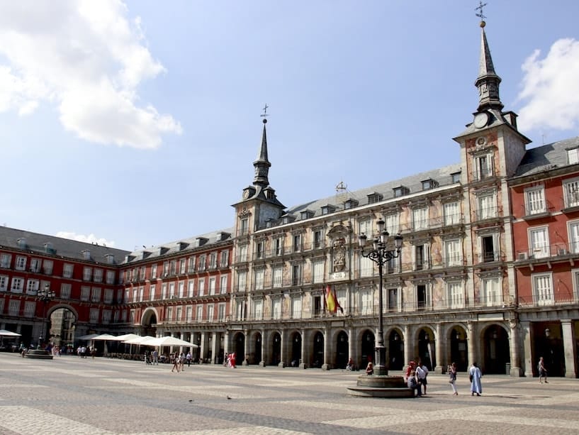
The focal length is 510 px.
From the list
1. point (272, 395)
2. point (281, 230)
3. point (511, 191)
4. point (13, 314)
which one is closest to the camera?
point (272, 395)

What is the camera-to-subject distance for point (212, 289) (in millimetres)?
59713

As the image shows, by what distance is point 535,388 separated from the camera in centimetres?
2386

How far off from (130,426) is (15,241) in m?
66.6

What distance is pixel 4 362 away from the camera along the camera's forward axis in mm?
32270

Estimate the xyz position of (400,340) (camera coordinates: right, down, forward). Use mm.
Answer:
(9482, 10516, 43284)

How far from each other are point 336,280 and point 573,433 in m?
35.8

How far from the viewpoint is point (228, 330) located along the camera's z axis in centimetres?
5524

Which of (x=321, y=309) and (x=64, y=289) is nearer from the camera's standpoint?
(x=321, y=309)

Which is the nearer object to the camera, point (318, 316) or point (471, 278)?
point (471, 278)

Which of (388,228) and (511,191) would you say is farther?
(388,228)

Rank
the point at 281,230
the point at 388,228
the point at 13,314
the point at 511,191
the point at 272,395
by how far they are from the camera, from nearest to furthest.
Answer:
the point at 272,395 → the point at 511,191 → the point at 388,228 → the point at 281,230 → the point at 13,314

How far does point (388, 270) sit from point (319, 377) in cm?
1312

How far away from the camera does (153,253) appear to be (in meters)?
73.4

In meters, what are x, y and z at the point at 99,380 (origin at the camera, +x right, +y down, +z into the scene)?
(-8.36, 7.15, 22.27)

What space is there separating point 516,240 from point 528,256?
1.38 m

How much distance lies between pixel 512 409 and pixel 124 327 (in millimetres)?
64807

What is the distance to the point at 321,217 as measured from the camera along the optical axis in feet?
161

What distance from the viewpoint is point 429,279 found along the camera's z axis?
39.4 metres

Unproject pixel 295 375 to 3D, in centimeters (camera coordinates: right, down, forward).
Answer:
(43, 1058, 3381)

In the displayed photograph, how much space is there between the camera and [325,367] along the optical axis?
44365 millimetres

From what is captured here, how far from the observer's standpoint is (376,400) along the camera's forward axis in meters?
17.3

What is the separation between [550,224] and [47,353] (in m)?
40.4
